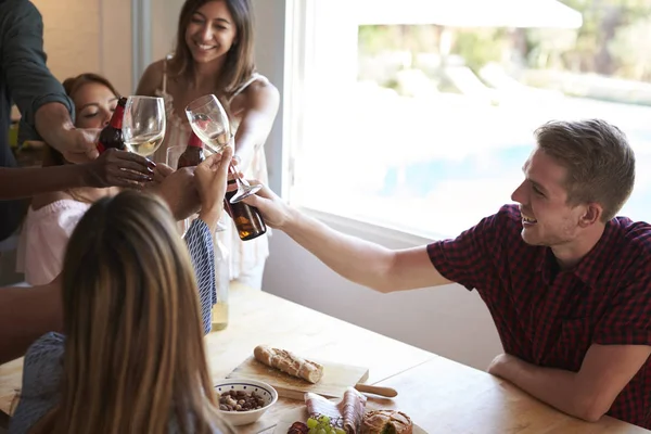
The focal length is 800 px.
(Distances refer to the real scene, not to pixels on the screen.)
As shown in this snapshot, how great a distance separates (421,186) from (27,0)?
1551 millimetres

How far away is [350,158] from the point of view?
3.38 m

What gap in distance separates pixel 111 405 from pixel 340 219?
2.26 meters

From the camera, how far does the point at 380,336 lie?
74.9 inches

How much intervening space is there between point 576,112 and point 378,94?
0.86 meters

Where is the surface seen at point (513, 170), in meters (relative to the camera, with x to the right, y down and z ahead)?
(0.66, -0.16, 2.80)

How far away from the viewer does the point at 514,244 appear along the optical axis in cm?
188

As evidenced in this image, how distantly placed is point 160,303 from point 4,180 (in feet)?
3.89

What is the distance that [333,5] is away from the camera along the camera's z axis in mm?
3230

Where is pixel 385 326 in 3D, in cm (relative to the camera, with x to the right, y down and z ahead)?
(24, 43, 311)

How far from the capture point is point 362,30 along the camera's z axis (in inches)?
127

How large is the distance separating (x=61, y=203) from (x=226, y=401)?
4.46ft

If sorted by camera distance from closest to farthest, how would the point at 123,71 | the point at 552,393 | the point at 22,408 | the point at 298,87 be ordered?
1. the point at 22,408
2. the point at 552,393
3. the point at 298,87
4. the point at 123,71

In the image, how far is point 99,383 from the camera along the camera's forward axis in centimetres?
96

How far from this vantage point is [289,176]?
3.36 m

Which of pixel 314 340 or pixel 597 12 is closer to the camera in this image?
pixel 314 340

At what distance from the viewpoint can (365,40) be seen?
127 inches

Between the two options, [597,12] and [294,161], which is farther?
[294,161]

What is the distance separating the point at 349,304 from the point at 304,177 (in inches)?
22.7

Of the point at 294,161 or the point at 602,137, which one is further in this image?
the point at 294,161

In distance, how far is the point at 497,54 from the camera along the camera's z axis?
2797mm

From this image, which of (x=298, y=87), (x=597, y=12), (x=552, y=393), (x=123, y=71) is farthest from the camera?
(x=123, y=71)

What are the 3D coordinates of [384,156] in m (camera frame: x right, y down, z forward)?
(0.24, -0.25, 3.24)
